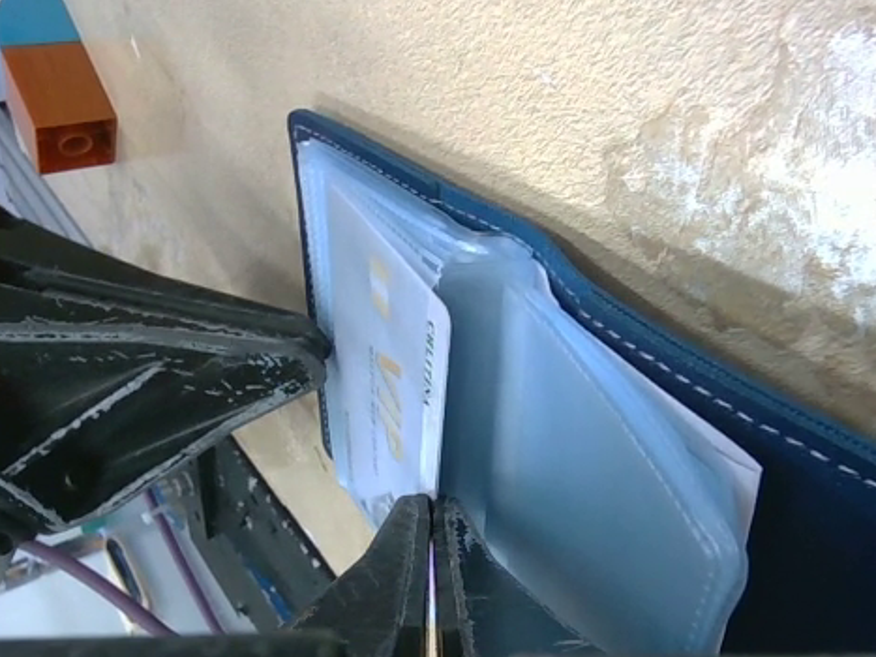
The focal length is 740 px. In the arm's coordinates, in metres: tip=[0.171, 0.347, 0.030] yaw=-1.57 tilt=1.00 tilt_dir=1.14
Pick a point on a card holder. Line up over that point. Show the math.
Card holder: pixel (873, 554)
Spot straight below the gripper: (502, 484)
Gap right in the image ≈ 0.073 m
Gap up in the image ≈ 0.031 m (measured parallel to the ground, though from here the point appears below the landing spot)
Image right, in the arm's axes = (cos(yaw), sin(yaw)) = (cos(-1.57), sin(-1.57)) = (0.001, -1.000)
Image up, in the arm's axes = (-sin(yaw), cos(yaw)) = (1.000, 0.001)
Move = gap right × image right + gap up × image up = 0.073 × (0.001, -1.000) + 0.031 × (1.000, 0.001) = (0.031, -0.073) m
Target = tip + move = (0.171, 0.347) + (0.031, -0.073) = (0.202, 0.274) m
Distance to move = √(0.031² + (-0.073)²) = 0.079 m
Lined up before the move (within 0.02 m)? 0.079 ≥ 0.02, so no
